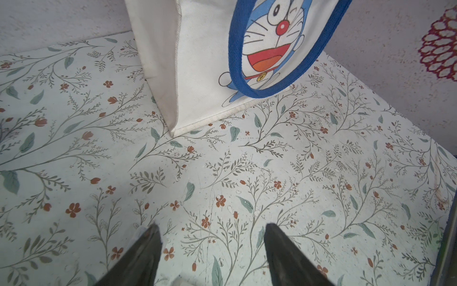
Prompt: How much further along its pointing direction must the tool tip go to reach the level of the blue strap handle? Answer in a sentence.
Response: Counting only the direction the gripper points, the blue strap handle is ahead of the jaw tips by 11.9 centimetres.

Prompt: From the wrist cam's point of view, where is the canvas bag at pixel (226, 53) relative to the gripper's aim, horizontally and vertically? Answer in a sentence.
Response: To center the canvas bag on the tool axis, the gripper moves 1.0 centimetres to the right and 8.9 centimetres up.

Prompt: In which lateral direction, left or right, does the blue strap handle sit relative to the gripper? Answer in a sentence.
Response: To reach the blue strap handle, the hand has to go right.

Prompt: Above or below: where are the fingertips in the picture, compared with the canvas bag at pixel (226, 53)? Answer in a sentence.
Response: The fingertips appear below the canvas bag at pixel (226, 53) in the picture.

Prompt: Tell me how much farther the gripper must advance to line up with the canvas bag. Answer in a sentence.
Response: To be level with the canvas bag, the gripper must still advance 14.9 centimetres.

